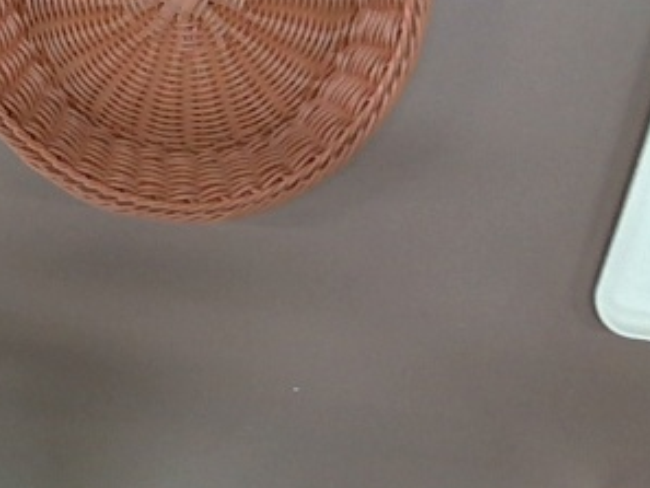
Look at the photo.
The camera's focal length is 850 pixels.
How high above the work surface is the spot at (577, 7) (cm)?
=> 0.0 cm.
